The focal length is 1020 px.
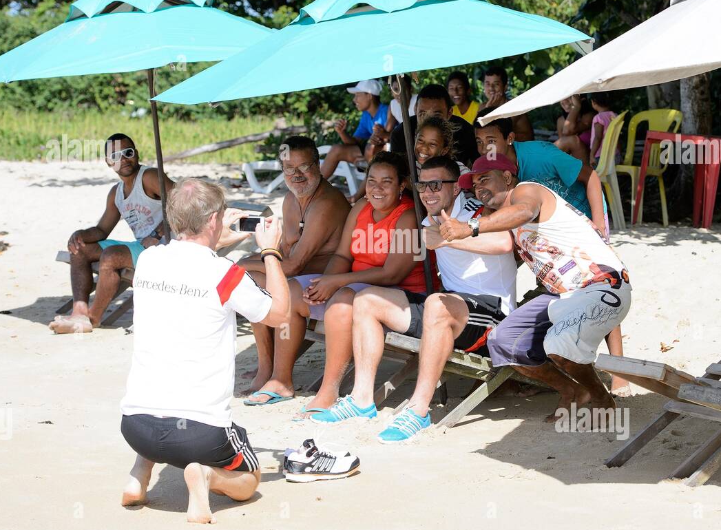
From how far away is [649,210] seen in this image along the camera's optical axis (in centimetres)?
1031

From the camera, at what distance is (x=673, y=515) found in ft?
12.1

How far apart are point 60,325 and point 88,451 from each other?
2.73 metres

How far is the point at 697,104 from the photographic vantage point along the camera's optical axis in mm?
9772

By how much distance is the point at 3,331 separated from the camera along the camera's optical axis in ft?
24.5

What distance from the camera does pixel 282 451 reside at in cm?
482

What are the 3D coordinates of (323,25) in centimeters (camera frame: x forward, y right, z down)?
(517, -19, -121)

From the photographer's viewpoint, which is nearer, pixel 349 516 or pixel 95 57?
pixel 349 516

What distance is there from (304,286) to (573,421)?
162cm

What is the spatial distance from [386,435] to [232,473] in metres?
1.09

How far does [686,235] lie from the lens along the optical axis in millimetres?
8833

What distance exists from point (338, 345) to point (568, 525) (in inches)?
75.6

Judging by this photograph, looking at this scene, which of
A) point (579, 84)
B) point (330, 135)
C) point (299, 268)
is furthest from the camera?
point (330, 135)

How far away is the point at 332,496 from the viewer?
162 inches

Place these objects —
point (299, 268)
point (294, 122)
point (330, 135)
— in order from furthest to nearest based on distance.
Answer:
point (294, 122)
point (330, 135)
point (299, 268)

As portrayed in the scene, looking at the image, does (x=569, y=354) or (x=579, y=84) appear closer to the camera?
(x=579, y=84)

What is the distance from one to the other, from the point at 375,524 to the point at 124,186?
14.7 ft

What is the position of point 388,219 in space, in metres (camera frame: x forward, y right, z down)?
(5.45, 0.15, -0.24)

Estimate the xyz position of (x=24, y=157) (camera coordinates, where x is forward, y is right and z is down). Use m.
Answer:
(15.55, -5.05, -1.61)

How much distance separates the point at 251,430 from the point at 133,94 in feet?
59.3

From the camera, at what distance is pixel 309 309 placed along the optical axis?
5547 mm

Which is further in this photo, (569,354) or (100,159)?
(100,159)

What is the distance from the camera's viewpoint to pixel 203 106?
21.4 metres
